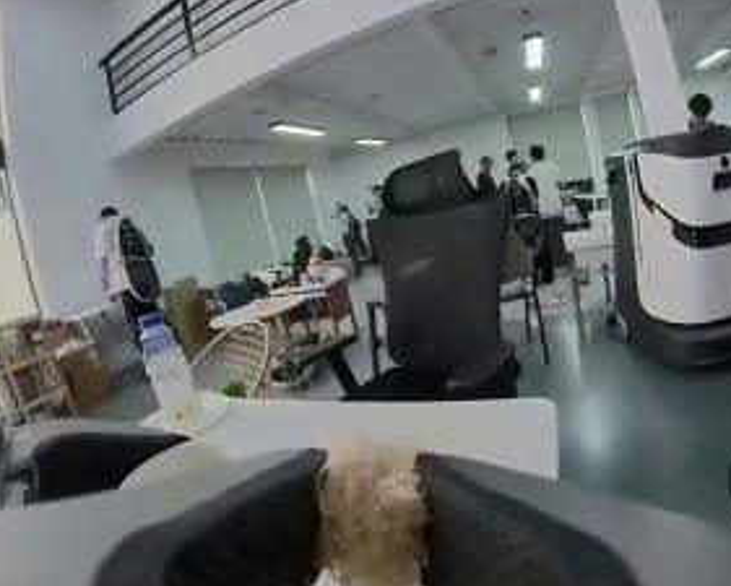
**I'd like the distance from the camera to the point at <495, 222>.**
The point at <495, 222> sits about 108.0 cm away.

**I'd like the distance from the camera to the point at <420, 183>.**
The point at <420, 183> sits about 127.2 cm away.

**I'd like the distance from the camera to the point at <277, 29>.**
The point at <277, 29> sits about 280.2 cm away.

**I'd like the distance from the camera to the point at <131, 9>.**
The point at <131, 9> sits about 360.9 cm away.

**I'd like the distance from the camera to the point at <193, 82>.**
The point at <193, 82> sits about 328.9 cm away.

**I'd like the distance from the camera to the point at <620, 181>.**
The point at <620, 181> sits about 171.1 cm away.

